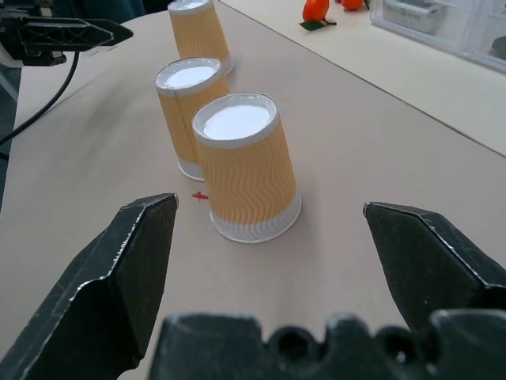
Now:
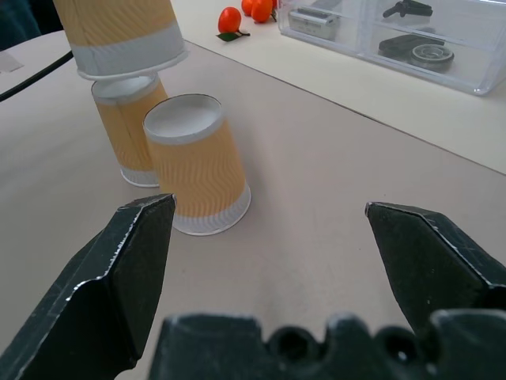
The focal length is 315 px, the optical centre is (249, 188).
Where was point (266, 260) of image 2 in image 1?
[303, 283]
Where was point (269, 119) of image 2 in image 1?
[339, 122]
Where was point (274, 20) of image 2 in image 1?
[367, 9]
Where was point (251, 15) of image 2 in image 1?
[341, 1]
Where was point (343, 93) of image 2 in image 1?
[433, 99]
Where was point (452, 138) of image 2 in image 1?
out of view
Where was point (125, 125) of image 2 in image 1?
[182, 117]
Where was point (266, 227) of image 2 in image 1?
[311, 246]
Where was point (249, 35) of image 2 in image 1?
[335, 24]
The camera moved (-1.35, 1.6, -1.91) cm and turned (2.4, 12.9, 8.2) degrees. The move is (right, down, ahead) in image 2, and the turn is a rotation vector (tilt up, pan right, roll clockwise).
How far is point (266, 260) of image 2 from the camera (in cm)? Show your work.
In image 1: (303, 283)
Lens distortion: small
With the camera's turn undone = (303, 283) rotated by (-2.4, -12.9, -8.2) degrees = (246, 292)
Disparity in y = 292 - 260 = 32 px
Pixels from centre = 292 - 188 = 104 px
Depth = (focal length * move down - pixels from centre * move ahead) / disparity = (315 * 1.6 - 104 * (-1.91)) / 32 = (504 - (-198.64)) / 32 = 702.64 / 32 = 22.0 cm
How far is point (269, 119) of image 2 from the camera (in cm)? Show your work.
In image 1: (339, 122)
Lens distortion: small
With the camera's turn undone = (339, 122) rotated by (-2.4, -12.9, -8.2) degrees = (257, 131)
Disparity in x = 257 - 269 = -12 px
Pixels from centre = 257 - 249 = 8 px
Depth = (focal length * move right - pixels from centre * move ahead) / disparity = (315 * (-1.35) - 8 * (-1.91)) / (-12) = (-425.25 - (-15.28)) / (-12) = -409.97 / (-12) = 34.2 cm
